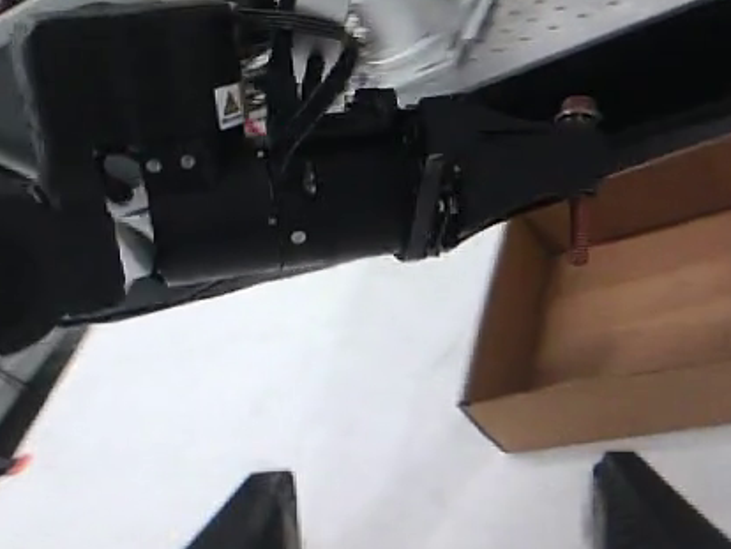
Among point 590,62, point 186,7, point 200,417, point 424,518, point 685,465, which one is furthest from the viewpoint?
point 200,417

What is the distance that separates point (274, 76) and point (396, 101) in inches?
1.92

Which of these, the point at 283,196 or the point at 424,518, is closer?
the point at 283,196

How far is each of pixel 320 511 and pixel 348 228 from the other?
0.860 feet

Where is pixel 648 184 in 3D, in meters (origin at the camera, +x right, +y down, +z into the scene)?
(0.167, -0.053, 0.501)

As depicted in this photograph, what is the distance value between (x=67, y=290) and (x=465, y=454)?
25.3 cm

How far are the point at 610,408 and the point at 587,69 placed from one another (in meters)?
0.290

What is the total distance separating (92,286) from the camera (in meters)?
0.328

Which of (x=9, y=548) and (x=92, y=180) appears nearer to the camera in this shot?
(x=92, y=180)

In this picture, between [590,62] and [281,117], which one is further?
[590,62]

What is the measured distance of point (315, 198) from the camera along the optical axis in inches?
12.79

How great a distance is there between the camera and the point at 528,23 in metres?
0.680

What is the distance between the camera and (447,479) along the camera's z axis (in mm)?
487

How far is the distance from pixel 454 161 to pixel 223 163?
0.286 ft

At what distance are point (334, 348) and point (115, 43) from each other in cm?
37.6

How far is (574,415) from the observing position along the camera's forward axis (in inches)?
16.97

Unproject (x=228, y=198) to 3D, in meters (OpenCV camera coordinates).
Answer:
(-0.049, -0.028, 0.320)

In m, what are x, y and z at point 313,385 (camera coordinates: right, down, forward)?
(-0.037, 0.081, 0.633)

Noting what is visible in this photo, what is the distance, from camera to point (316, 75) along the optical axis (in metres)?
0.338

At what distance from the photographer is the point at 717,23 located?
546mm

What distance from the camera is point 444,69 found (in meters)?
0.722

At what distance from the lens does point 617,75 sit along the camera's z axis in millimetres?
604

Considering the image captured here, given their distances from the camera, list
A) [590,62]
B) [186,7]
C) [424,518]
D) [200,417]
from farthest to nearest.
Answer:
[200,417] > [590,62] > [424,518] > [186,7]
